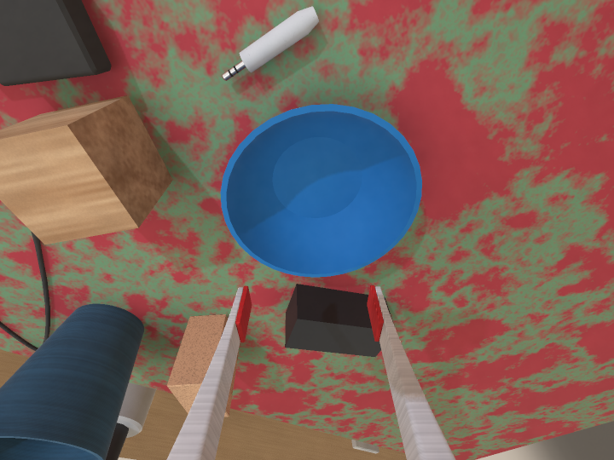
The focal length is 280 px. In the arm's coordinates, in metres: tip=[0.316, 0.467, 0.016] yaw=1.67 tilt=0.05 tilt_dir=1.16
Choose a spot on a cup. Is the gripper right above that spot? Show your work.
Cup: at (71, 388)
Spot straight below the gripper: (302, 199)
Error right in the picture ≈ -0.167 m
Error up in the picture ≈ -0.105 m
Picture right, in the arm's axes = (cos(yaw), sin(yaw)) = (cos(1.67), sin(1.67)) = (-0.099, 0.995)
Picture up, in the arm's axes = (-sin(yaw), cos(yaw)) = (-0.995, -0.099)
Move = error right * picture right + error up * picture up = -0.167 * (-0.099, 0.995) + (-0.105) * (-0.995, -0.099) = (0.121, -0.156) m
New position = tip + move = (0.316, 0.467) + (0.121, -0.156) = (0.437, 0.311) m
Length of the move = sqrt(0.121^2 + (-0.156)^2) = 0.197 m
Lined up (within 0.02 m)? 0.197 >= 0.02, so no
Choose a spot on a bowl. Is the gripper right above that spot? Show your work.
Bowl: at (321, 190)
Spot straight below the gripper: (302, 199)
Error right in the picture ≈ 0.013 m
Error up in the picture ≈ 0.007 m
Picture right, in the arm's axes = (cos(yaw), sin(yaw)) = (cos(1.67), sin(1.67)) = (-0.099, 0.995)
Picture up, in the arm's axes = (-sin(yaw), cos(yaw)) = (-0.995, -0.099)
Move = error right * picture right + error up * picture up = 0.013 * (-0.099, 0.995) + 0.007 * (-0.995, -0.099) = (-0.008, 0.012) m
New position = tip + move = (0.316, 0.467) + (-0.008, 0.012) = (0.308, 0.479) m
Length of the move = sqrt((-0.008)^2 + 0.012^2) = 0.014 m
Lined up (within 0.02 m)? 0.014 < 0.02, so yes
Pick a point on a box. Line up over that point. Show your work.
Box: at (197, 359)
Spot straight below the gripper: (302, 199)
Error right in the picture ≈ -0.093 m
Error up in the picture ≈ -0.129 m
Picture right, in the arm's axes = (cos(yaw), sin(yaw)) = (cos(1.67), sin(1.67)) = (-0.099, 0.995)
Picture up, in the arm's axes = (-sin(yaw), cos(yaw)) = (-0.995, -0.099)
Move = error right * picture right + error up * picture up = -0.093 * (-0.099, 0.995) + (-0.129) * (-0.995, -0.099) = (0.138, -0.080) m
New position = tip + move = (0.316, 0.467) + (0.138, -0.080) = (0.454, 0.387) m
Length of the move = sqrt(0.138^2 + (-0.080)^2) = 0.160 m
Lined up before moving (within 0.02 m)? 0.160 >= 0.02, so no
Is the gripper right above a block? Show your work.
Block: at (330, 322)
Spot straight below the gripper: (302, 199)
Error right in the picture ≈ 0.020 m
Error up in the picture ≈ -0.098 m
Picture right, in the arm's axes = (cos(yaw), sin(yaw)) = (cos(1.67), sin(1.67)) = (-0.099, 0.995)
Picture up, in the arm's axes = (-sin(yaw), cos(yaw)) = (-0.995, -0.099)
Move = error right * picture right + error up * picture up = 0.020 * (-0.099, 0.995) + (-0.098) * (-0.995, -0.099) = (0.096, 0.030) m
New position = tip + move = (0.316, 0.467) + (0.096, 0.030) = (0.412, 0.497) m
Length of the move = sqrt(0.096^2 + 0.030^2) = 0.101 m
Lined up (within 0.02 m)? 0.101 >= 0.02, so no
